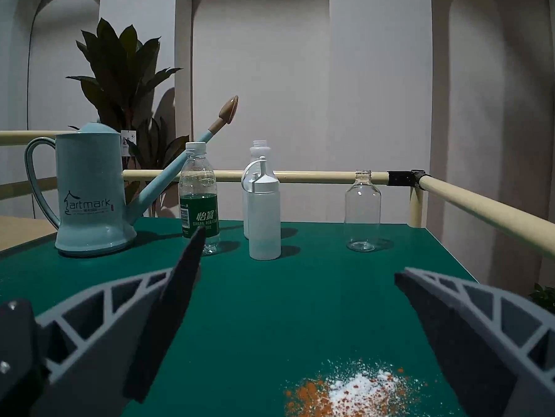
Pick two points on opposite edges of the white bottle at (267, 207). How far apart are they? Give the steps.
Physical span ≈ 5.0 cm
Edge pixels: (247, 209), (280, 206)
Span in the image = sqrt((280 - 247)^2 + (209 - 206)^2) = 33 px
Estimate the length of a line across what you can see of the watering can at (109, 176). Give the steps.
Physical span ≈ 21.8 cm
Edge pixels: (94, 123), (129, 244)
Span in the image = sqrt((129 - 94)^2 + (244 - 123)^2) = 126 px
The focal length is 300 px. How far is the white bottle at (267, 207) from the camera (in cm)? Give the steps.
Distance = focal length * physical span / span in the image = 300 * 5.0 / 33 = 45.5 cm
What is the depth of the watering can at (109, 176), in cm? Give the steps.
Distance = focal length * physical span / span in the image = 300 * 21.8 / 126 = 51.9 cm
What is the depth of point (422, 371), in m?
0.229
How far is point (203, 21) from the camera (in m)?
1.660
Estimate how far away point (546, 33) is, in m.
1.480
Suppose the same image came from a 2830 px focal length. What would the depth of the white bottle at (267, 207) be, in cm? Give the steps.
Distance = focal length * physical span / span in the image = 2830 * 5.0 / 33 = 428.8 cm
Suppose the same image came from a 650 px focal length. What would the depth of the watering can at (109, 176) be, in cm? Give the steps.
Distance = focal length * physical span / span in the image = 650 * 21.8 / 126 = 112.5 cm
